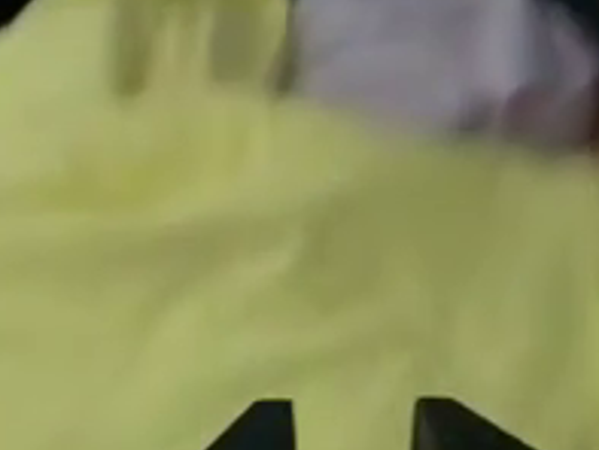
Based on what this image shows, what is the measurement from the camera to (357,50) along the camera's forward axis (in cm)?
39.3

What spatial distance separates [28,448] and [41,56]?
7.31 inches

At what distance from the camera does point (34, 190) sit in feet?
1.091

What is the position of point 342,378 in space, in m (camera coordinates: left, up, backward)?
(-0.011, -0.041, -0.259)

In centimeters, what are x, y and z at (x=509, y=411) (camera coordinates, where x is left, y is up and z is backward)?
(-5.2, -4.7, -24.6)

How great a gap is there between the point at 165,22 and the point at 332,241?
163 mm

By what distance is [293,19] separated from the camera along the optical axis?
0.414 m

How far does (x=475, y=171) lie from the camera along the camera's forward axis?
11.09 inches

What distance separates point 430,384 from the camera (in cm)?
25.2

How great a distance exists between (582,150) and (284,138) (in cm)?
12.8

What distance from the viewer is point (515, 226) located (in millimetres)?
273

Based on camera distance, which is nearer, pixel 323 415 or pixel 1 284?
pixel 323 415

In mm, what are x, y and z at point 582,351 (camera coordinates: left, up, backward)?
(-71, -32, -252)

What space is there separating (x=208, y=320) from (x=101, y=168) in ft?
0.257

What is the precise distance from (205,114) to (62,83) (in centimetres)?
8.4

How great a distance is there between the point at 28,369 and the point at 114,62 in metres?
0.134

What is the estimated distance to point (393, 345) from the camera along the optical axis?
261 millimetres

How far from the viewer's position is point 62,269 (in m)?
0.303

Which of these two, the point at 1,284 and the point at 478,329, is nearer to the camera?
the point at 478,329

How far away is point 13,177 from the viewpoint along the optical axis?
337 mm
